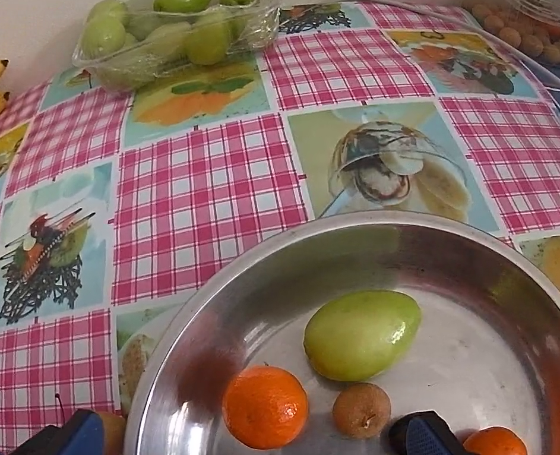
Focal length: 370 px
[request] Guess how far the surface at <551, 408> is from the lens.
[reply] The camera is 135 mm from the surface at <551, 408>.
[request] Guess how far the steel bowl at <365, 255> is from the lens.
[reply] The camera is 178 mm from the steel bowl at <365, 255>.
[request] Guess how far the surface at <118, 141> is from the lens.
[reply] The camera is 269 mm from the surface at <118, 141>.
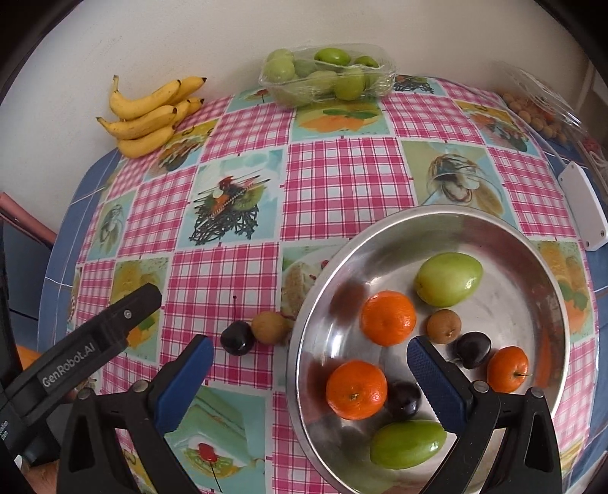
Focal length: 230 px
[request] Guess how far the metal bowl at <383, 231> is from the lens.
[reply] The camera is 156 mm from the metal bowl at <383, 231>.
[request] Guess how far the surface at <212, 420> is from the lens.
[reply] The camera is 159 mm from the surface at <212, 420>.
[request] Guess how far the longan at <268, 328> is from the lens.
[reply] The camera is 158 mm from the longan at <268, 328>.
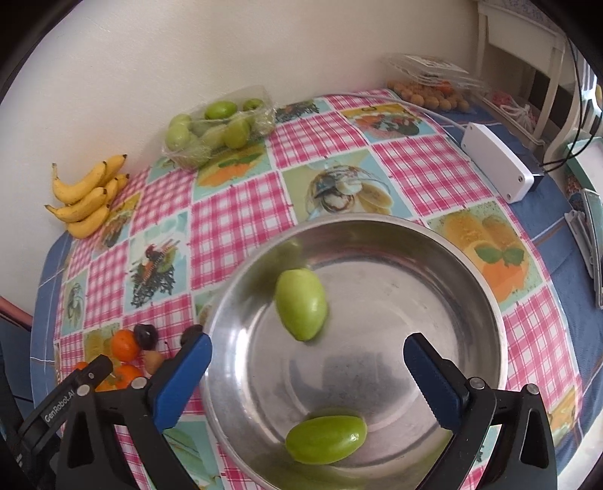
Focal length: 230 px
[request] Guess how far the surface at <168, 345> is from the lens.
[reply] The camera is 200 mm from the surface at <168, 345>.
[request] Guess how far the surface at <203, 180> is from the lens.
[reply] The camera is 294 mm from the surface at <203, 180>.
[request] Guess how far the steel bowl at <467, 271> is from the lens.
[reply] The camera is 150 mm from the steel bowl at <467, 271>.
